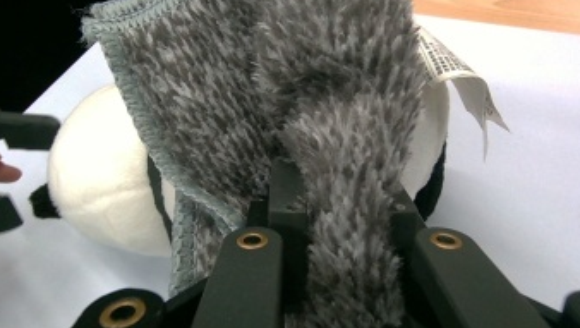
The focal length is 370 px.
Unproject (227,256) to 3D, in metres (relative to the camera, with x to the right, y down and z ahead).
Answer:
(-0.011, 0.017, 0.068)

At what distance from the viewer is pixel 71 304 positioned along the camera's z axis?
0.942 feet

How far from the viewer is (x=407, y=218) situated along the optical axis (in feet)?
0.256

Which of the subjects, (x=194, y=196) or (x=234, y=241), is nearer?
(x=234, y=241)

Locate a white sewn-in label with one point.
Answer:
(465, 83)

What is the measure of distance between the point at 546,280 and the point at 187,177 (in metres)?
0.186

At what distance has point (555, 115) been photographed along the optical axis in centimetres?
22.9

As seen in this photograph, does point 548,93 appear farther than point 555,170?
Yes

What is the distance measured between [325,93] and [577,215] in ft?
0.622

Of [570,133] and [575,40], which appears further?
[575,40]

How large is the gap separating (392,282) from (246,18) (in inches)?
3.04

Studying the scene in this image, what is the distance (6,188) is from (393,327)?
453 mm

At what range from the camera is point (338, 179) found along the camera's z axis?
0.080 m

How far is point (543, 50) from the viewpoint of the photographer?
25.7 cm

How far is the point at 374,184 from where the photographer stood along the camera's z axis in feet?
0.256

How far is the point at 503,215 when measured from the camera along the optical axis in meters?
0.211

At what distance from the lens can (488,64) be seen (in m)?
0.267

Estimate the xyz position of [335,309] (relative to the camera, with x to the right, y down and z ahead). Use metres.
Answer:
(0.009, 0.030, 0.076)
